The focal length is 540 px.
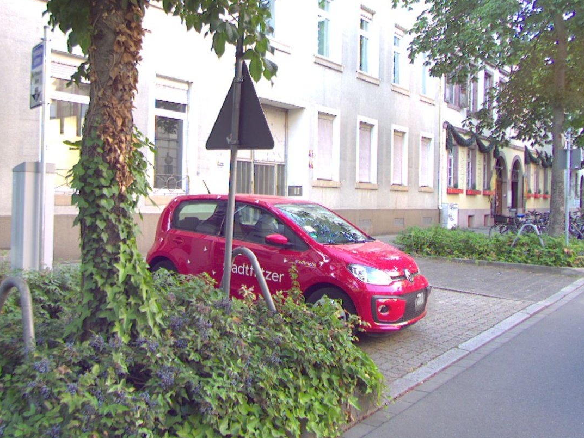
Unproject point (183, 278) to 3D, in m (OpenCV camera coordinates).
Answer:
(-1.37, 0.72, 6.74)

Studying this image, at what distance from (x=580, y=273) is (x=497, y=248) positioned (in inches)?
71.6

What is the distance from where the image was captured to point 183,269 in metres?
6.75

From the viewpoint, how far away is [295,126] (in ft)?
51.0

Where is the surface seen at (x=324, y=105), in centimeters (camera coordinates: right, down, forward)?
(92, -318, 1600)

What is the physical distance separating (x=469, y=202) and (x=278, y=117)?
14.1 m

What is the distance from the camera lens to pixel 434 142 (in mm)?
22949

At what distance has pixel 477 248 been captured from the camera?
13742mm

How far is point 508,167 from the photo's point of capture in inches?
1259

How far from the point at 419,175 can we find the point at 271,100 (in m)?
9.01

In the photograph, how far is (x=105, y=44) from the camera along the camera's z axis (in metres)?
3.08

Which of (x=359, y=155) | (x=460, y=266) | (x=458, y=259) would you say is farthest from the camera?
(x=359, y=155)

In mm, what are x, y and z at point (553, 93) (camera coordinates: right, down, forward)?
(7235, -3440, 16401)

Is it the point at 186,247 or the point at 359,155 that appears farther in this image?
the point at 359,155

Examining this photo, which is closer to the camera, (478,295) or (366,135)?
(478,295)

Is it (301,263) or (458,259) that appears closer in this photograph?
(301,263)

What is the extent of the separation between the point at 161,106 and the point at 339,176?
6.01 metres

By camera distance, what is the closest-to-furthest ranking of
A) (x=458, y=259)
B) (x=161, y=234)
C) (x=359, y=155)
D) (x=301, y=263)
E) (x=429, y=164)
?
(x=301, y=263)
(x=161, y=234)
(x=458, y=259)
(x=359, y=155)
(x=429, y=164)

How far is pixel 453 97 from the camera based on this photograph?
2443 centimetres

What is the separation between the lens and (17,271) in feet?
17.4

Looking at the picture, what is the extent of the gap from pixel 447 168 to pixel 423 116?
3.10 metres

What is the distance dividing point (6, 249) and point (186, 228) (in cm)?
220

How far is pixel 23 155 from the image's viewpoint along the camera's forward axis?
33.2 meters
